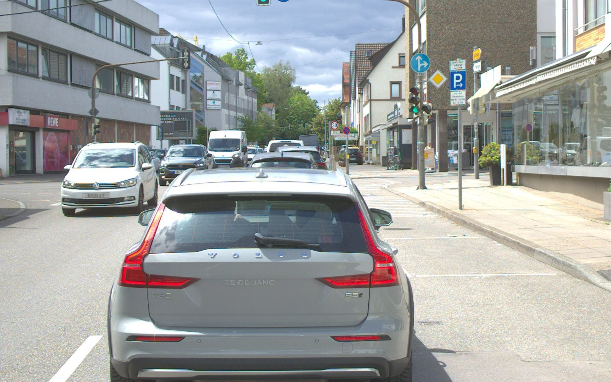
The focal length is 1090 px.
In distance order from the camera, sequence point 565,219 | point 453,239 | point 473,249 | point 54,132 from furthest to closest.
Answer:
point 54,132, point 565,219, point 453,239, point 473,249

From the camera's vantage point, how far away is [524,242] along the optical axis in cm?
1662

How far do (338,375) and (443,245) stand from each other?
11.9m

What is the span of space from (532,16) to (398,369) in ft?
151

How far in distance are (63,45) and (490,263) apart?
162ft

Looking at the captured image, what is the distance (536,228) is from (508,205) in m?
5.99

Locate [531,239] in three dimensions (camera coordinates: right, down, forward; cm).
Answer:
(355, 81, 1702)

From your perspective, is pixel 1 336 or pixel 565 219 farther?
pixel 565 219

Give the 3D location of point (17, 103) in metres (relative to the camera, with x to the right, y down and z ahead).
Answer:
(-14.25, -4.14, 54.36)

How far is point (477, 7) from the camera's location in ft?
164

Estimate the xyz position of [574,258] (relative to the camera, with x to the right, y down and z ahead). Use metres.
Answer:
(3.58, 0.93, 14.43)

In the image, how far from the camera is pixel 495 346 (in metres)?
8.97

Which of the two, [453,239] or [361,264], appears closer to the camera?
[361,264]

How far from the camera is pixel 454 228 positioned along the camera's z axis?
67.7ft

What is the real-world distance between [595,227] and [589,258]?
4.60 m

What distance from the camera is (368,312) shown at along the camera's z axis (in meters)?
5.90

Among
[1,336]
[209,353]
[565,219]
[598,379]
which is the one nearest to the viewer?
[209,353]

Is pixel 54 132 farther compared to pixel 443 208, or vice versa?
pixel 54 132

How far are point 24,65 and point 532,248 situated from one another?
158 ft

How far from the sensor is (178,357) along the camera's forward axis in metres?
5.78

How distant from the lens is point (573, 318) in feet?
34.0

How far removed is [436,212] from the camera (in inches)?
978

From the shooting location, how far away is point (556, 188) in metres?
27.8
